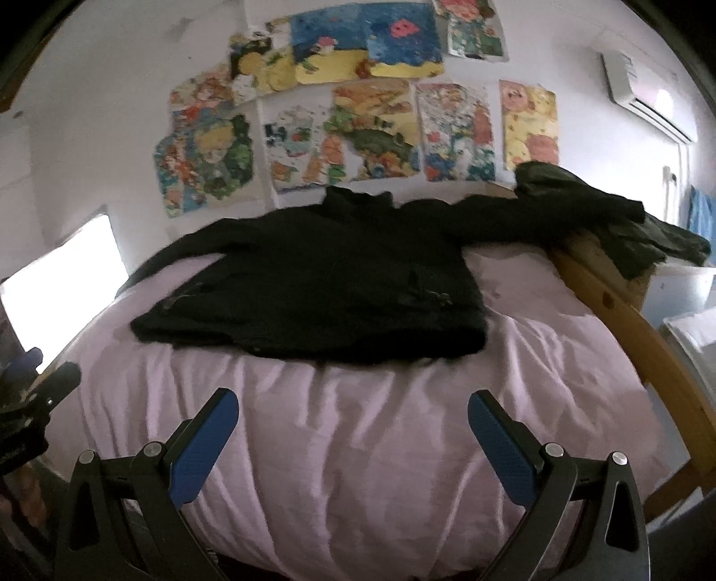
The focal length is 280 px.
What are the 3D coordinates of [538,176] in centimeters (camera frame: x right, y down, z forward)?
(50.2, -35.8, 56.0)

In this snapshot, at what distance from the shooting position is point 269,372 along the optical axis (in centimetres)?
25.1

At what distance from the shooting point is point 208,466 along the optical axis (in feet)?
0.25

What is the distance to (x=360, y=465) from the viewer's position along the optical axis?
0.17 meters

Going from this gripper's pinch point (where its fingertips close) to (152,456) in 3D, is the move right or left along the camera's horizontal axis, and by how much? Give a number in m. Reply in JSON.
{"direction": "left", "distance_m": 0.062}

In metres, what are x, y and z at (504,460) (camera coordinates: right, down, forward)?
(0.050, 0.052, 0.072)

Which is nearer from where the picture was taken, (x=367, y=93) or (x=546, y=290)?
(x=546, y=290)

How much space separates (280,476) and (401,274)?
0.27m

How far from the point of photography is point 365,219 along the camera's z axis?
0.72 metres

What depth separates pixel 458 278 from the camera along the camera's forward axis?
32.1 centimetres

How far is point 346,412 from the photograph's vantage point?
8.35 inches

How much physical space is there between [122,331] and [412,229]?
619mm

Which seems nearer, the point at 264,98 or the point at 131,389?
the point at 131,389

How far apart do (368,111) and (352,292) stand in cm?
77.5

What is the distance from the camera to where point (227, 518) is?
13.7cm

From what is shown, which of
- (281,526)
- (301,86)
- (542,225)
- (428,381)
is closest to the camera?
(281,526)

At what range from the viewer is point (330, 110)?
749mm

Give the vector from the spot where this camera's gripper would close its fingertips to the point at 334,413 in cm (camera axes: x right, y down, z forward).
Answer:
(-1.8, 5.1, 8.3)

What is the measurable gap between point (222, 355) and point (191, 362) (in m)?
0.04

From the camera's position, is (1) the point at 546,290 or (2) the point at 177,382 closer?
(2) the point at 177,382

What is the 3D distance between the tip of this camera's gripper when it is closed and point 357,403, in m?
0.10

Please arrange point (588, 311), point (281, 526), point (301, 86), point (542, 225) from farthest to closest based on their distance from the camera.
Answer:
point (301, 86)
point (542, 225)
point (588, 311)
point (281, 526)

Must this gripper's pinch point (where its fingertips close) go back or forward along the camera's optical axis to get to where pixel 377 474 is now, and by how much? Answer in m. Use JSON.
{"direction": "forward", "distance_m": 0.038}

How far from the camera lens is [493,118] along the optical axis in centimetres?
70.4

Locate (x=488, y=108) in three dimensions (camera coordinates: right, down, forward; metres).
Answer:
(0.470, -0.700, 0.687)

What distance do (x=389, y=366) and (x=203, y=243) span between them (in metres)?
0.58

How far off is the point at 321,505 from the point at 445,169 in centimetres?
98.4
